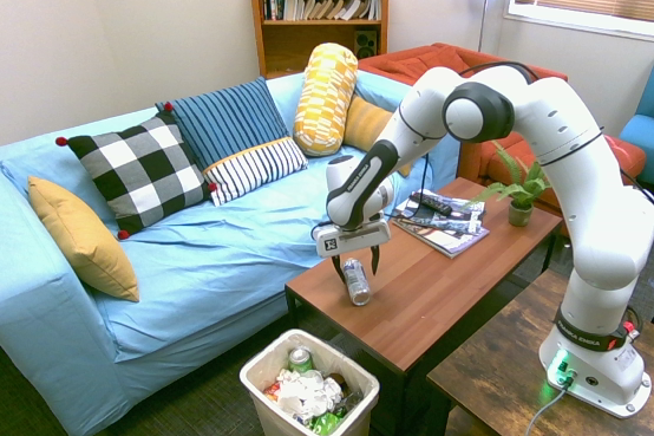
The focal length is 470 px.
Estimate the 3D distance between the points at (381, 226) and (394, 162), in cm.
32.1
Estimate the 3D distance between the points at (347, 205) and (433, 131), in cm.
25.0
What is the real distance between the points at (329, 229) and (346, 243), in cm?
6.1
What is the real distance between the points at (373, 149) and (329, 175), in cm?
21.8
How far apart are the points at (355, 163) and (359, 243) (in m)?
0.228
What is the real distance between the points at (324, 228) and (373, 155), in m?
0.327
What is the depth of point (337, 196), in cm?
103.5
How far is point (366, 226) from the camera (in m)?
1.215
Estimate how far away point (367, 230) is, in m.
1.236
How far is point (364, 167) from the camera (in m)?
0.971
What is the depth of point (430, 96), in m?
0.864
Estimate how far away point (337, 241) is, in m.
1.222
